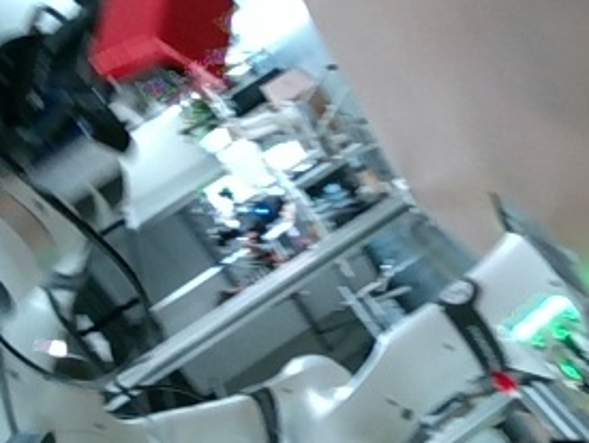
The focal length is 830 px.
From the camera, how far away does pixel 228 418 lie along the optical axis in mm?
1106

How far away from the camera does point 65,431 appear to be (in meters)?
0.881

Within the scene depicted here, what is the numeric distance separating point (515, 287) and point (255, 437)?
38.8cm

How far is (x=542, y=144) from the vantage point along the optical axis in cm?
79.3

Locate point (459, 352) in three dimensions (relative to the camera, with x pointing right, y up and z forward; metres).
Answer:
(0.202, -0.158, 1.010)

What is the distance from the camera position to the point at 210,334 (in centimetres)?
186.9

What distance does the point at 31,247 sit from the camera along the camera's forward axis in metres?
0.609

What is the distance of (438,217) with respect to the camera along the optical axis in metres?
1.501

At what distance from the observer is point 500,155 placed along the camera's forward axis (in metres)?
0.947

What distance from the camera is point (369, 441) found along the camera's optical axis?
1.010 metres

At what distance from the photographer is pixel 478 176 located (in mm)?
1087

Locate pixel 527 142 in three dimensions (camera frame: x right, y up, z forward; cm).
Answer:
(23.9, 8.1, 82.8)

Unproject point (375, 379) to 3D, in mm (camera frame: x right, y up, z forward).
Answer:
(100, -190, 1015)
